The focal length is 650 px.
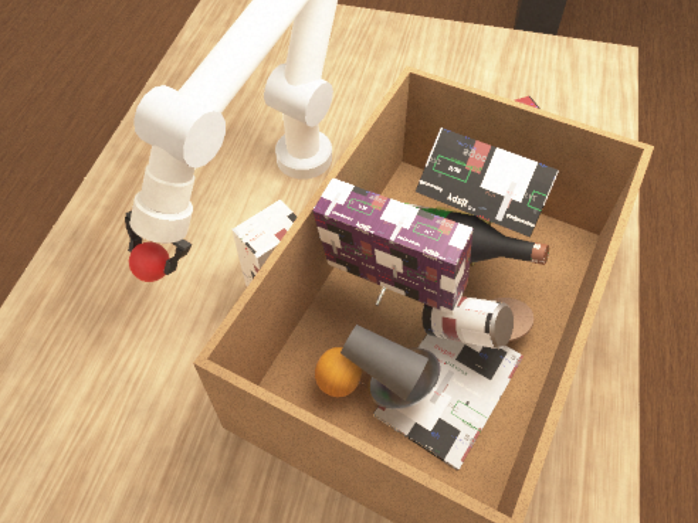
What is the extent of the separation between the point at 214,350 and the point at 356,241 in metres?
0.245

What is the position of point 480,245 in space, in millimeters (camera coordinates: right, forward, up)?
(193, 968, 23)

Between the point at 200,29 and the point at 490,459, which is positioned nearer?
the point at 490,459

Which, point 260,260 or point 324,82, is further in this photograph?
point 324,82

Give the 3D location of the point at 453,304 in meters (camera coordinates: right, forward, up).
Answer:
(0.146, 0.922, -0.059)

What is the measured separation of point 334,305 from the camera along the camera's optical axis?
1.067m

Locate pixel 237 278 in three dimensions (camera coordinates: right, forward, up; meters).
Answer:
(-0.188, 1.100, -0.029)

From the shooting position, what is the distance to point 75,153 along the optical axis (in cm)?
225.7

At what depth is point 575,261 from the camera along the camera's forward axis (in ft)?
3.649

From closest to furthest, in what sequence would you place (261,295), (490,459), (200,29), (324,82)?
(261,295)
(490,459)
(324,82)
(200,29)

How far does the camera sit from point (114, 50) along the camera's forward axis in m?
2.569

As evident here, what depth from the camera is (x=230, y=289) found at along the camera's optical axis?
3.570ft

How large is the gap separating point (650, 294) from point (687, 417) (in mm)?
370

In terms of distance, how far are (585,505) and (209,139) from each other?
701 mm

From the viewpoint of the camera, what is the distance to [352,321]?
105.1cm

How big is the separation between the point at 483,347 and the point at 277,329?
1.036 ft

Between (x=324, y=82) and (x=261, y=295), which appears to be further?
(x=324, y=82)

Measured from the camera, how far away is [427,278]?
891 mm

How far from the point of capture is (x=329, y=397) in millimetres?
981

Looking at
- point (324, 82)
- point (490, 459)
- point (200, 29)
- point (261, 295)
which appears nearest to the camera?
point (261, 295)

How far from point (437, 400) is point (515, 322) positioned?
0.174m

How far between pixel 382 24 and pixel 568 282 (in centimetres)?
75.3

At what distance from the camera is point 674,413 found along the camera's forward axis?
5.689ft
